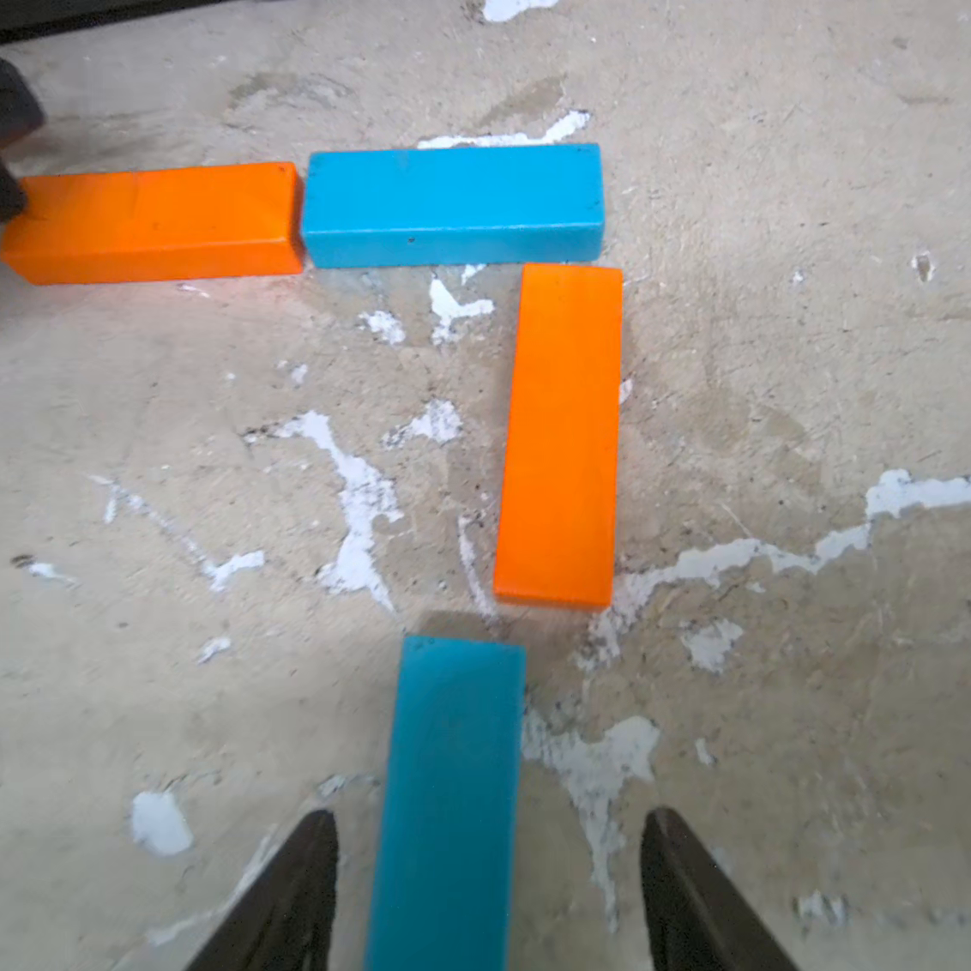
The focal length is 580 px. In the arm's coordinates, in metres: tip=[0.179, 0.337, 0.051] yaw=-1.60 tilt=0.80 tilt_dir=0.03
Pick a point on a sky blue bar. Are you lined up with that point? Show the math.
Sky blue bar: at (435, 955)
Going straight down, the gripper lands at: (495, 817)
Error right in the picture ≈ -0.012 m
Error up in the picture ≈ -0.024 m
Picture right, in the arm's axes = (cos(yaw), sin(yaw)) = (cos(-1.60), sin(-1.60)) = (-0.029, -1.000)
Picture up, in the arm's axes = (-sin(yaw), cos(yaw)) = (1.000, -0.029)
Move = error right × picture right + error up × picture up = -0.012 × (-0.029, -1.000) + (-0.024) × (1.000, -0.029) = (-0.024, 0.013) m
Goal = tip + move = (0.179, 0.337) + (-0.024, 0.013) = (0.155, 0.350) m
Distance to move = √((-0.024)² + 0.013²) = 0.027 m
Lined up (within 0.02 m)? 0.027 ≥ 0.02, so no
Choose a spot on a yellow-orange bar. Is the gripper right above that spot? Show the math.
Yellow-orange bar: at (555, 545)
Going straight down, the gripper lands at: (495, 817)
Error right in the picture ≈ 0.014 m
Error up in the picture ≈ 0.056 m
Picture right, in the arm's axes = (cos(yaw), sin(yaw)) = (cos(-1.60), sin(-1.60)) = (-0.029, -1.000)
Picture up, in the arm's axes = (-sin(yaw), cos(yaw)) = (1.000, -0.029)
Move = error right × picture right + error up × picture up = 0.014 × (-0.029, -1.000) + 0.056 × (1.000, -0.029) = (0.056, -0.016) m
Goal = tip + move = (0.179, 0.337) + (0.056, -0.016) = (0.235, 0.321) m
Distance to move = √(0.056² + (-0.016)²) = 0.058 m
Lined up (within 0.02 m)? 0.058 ≥ 0.02, so no
